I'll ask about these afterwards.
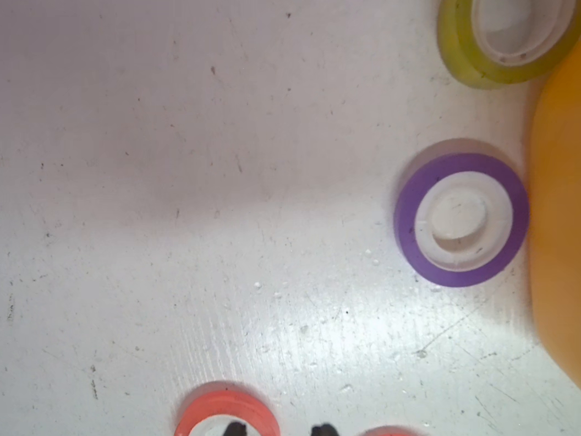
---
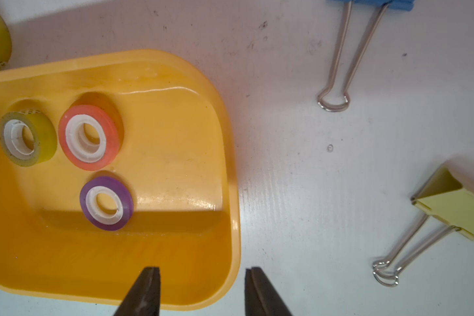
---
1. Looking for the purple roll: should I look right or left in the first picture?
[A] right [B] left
[A] right
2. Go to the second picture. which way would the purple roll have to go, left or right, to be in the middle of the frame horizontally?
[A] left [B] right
[B] right
